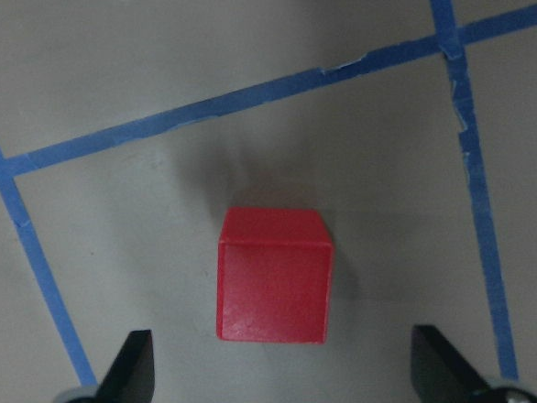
For a straight-on approach to the red block, shift the end effector 0.0cm left and 1.6cm up.
For the fingertips to be even with the red block, the arm must advance 2.5cm.
